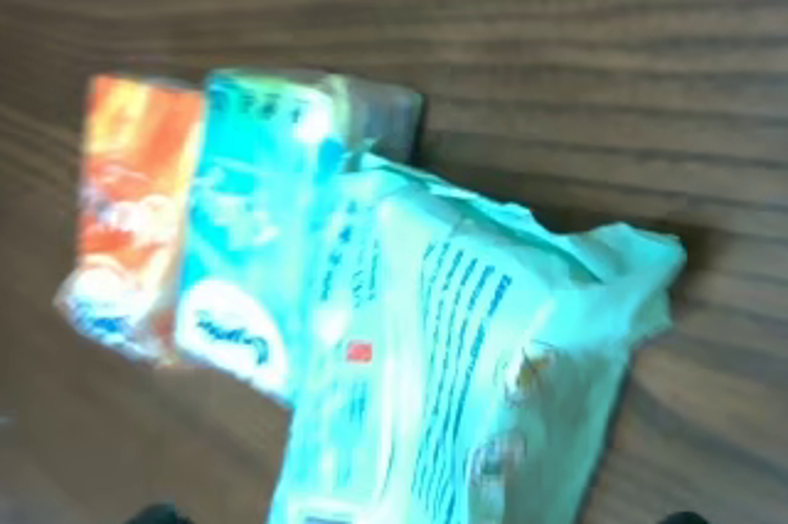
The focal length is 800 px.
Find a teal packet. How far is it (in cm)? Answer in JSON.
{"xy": [481, 313], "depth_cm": 13.2}
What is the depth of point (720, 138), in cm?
14.6
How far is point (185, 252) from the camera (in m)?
0.194
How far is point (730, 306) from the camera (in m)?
0.146
